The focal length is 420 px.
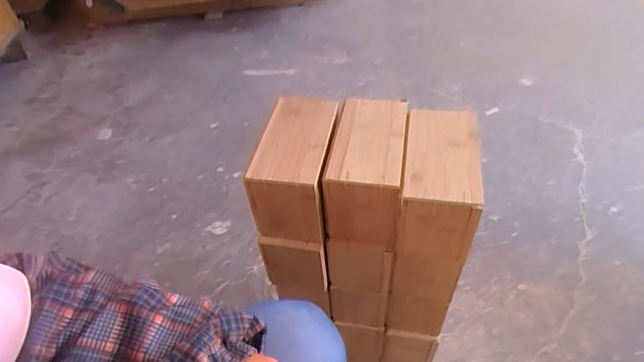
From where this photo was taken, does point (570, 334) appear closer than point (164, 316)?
No

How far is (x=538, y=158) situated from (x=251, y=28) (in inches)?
47.76

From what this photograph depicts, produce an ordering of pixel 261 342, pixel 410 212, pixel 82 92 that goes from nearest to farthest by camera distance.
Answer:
pixel 261 342, pixel 410 212, pixel 82 92

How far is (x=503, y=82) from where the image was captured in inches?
54.68

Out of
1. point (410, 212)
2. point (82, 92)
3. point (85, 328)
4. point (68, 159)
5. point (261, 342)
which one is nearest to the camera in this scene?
point (85, 328)

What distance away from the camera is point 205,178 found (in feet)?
3.758

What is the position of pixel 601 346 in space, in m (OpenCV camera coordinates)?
(0.531, 0.314, 0.791)

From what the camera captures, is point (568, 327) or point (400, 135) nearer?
point (400, 135)

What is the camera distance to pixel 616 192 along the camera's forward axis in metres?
1.044

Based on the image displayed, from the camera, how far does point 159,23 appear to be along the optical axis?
168.6 cm

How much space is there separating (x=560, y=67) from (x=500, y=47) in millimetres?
218

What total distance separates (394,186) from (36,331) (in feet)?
1.029

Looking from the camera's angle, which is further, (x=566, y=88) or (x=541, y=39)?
(x=541, y=39)

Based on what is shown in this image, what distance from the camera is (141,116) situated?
1392 mm

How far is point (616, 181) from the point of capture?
106.7 cm

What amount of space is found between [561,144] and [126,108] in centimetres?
136.2

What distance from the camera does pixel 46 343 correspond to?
0.279m

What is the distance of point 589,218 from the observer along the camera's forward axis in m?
0.991

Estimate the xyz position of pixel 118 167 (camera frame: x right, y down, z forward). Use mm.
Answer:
(-585, -37, 1195)

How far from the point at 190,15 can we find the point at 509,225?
4.662 ft

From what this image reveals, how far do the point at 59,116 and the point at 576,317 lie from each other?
162.9 cm

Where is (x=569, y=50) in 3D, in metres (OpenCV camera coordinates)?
(0.876, -0.463, 1.474)

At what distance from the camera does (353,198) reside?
0.445m
